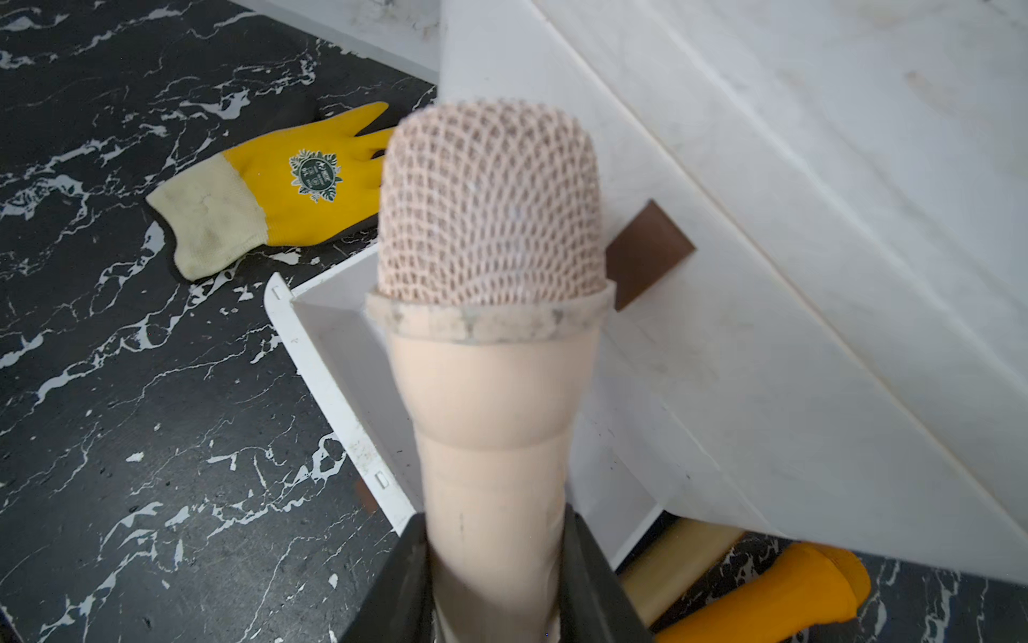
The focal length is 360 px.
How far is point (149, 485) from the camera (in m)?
0.241
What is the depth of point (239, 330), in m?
0.281
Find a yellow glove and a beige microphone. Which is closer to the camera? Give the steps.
Yellow glove: pixel (284, 191), depth: about 29.7 cm
Beige microphone: pixel (490, 302), depth: about 5.5 cm
Depths: 5.5 < 29.7
Closer to the camera: beige microphone
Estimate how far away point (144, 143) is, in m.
0.313
